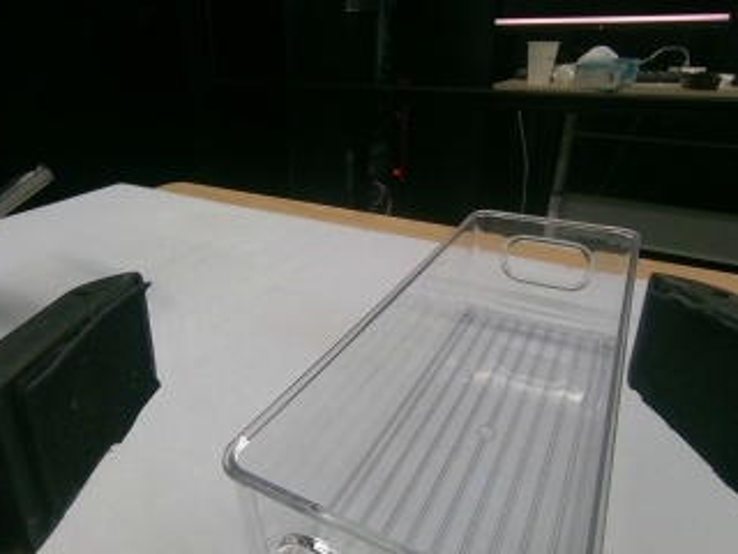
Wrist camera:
How far away from the viewer does the point at (473,317) sit?
1) 132 centimeters
2) 255 centimeters
3) 36 centimeters
4) 69 centimeters
3

camera to the point at (328,123) distance pls
1) 21 centimeters
2) 42 centimeters
3) 171 centimeters
4) 85 centimeters
3

how far away is the point at (473,317) from the point at (328,123)
1) 228 centimeters
2) 148 centimeters
2

What depth would a depth sensor at the camera report for the point at (462,317)?
1) 245 centimeters
2) 129 centimeters
3) 68 centimeters
4) 35 centimeters
4

